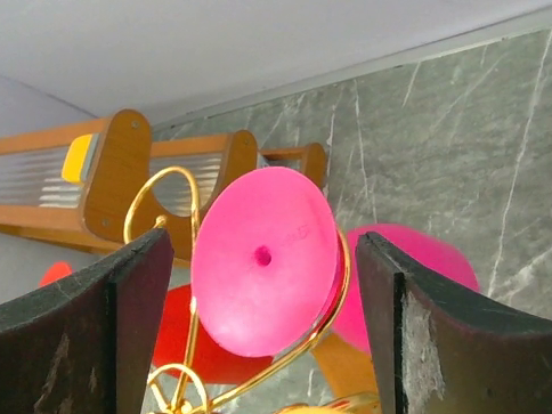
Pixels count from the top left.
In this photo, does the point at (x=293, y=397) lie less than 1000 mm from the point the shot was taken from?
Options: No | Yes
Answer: Yes
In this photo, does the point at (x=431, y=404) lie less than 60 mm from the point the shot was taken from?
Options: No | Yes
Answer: No
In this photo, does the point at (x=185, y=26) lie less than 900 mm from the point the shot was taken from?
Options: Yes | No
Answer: Yes
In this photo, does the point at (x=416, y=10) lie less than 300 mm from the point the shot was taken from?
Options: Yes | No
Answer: No
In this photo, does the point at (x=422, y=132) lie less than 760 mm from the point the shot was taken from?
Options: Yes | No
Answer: Yes
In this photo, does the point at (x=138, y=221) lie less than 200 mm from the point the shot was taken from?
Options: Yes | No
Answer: No
